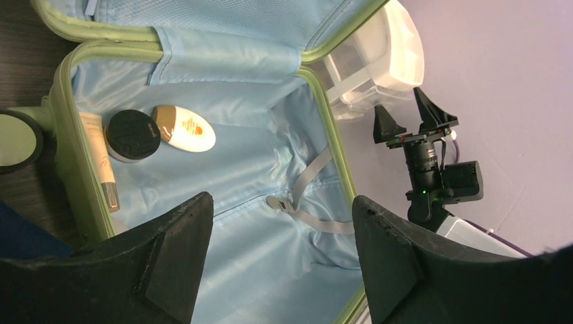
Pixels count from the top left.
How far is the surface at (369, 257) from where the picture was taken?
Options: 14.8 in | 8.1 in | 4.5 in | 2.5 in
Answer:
4.5 in
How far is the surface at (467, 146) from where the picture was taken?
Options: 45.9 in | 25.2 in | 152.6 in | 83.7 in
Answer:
25.2 in
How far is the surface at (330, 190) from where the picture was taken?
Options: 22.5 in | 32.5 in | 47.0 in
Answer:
22.5 in
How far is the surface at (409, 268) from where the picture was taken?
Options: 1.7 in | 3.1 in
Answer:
3.1 in
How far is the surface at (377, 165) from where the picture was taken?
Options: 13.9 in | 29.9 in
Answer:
29.9 in
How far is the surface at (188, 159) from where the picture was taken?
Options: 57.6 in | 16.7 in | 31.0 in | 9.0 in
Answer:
16.7 in
